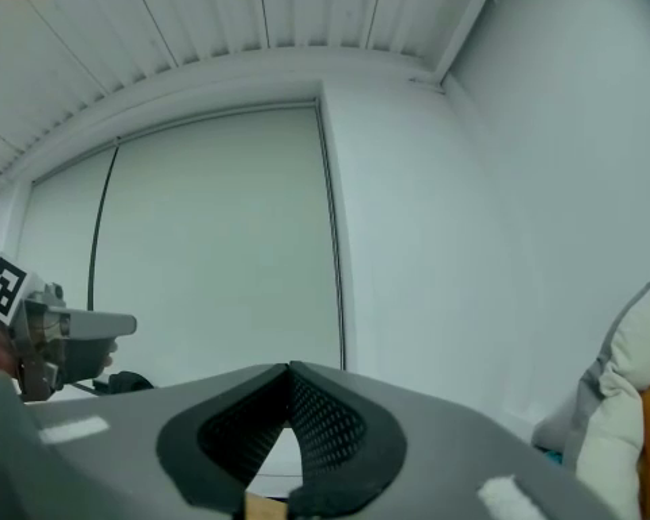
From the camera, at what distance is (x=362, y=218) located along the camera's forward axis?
974 millimetres

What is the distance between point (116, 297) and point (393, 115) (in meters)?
2.169

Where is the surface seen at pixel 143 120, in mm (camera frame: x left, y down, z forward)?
(1411, -1170, 1052)

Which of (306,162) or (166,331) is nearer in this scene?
(166,331)

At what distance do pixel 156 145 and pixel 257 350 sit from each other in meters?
1.706

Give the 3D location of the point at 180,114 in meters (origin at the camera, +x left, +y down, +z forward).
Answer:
(1.079, -1.174, 1.137)

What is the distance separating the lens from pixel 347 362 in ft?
3.230

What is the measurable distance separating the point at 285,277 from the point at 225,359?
0.567 meters

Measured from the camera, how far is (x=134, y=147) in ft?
3.619

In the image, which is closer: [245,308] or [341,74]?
[245,308]

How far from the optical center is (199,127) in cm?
120.1

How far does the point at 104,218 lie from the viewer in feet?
3.171

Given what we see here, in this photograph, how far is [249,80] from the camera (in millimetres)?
1091

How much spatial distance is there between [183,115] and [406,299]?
78.09 inches

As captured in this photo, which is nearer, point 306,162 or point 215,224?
point 215,224

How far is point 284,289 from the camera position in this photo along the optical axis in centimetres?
106.2

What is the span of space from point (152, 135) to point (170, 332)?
5.201ft

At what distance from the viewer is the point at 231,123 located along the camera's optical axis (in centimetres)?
123.5

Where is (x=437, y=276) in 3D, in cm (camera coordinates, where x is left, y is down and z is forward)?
(-55.0, 7.7, 96.6)

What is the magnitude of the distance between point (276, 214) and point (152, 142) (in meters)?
1.277

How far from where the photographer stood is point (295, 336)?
102.2 centimetres
